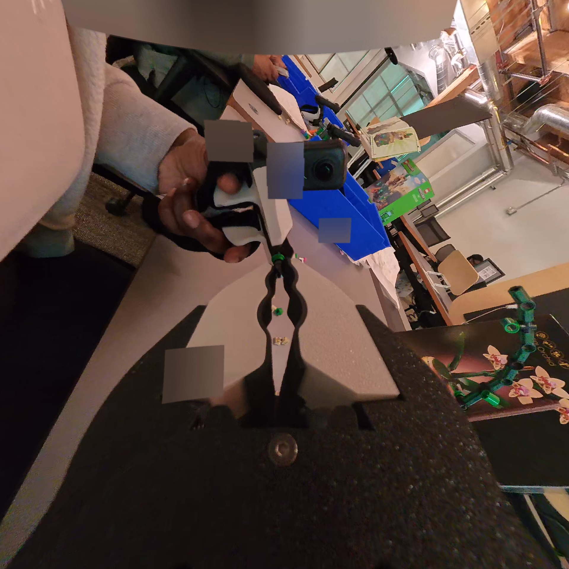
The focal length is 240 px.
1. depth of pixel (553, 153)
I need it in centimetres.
369.1 cm.
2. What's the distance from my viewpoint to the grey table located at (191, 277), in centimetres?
25.5 cm.
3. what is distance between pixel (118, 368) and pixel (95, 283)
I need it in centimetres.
18.8 cm.
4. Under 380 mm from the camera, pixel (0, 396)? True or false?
True.
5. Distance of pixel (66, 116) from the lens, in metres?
0.151 m.
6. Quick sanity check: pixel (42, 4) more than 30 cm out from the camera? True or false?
False.
